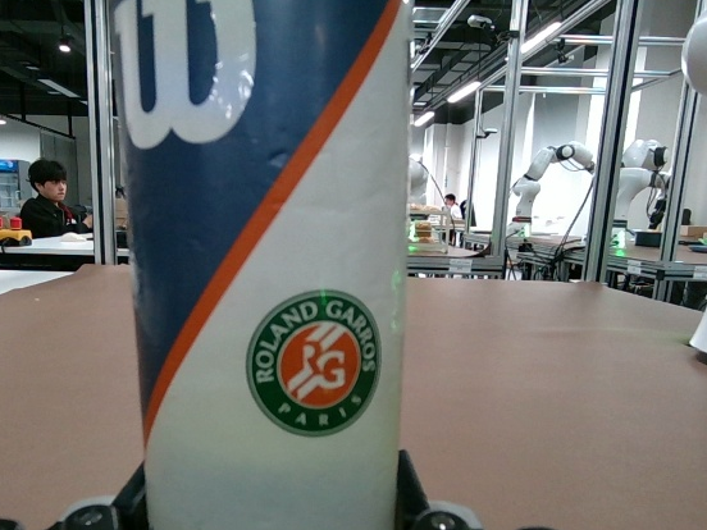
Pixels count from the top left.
| TCP vertical move in camera frame for the can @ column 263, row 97 | up |
| estimated depth of the can | 8.7 cm |
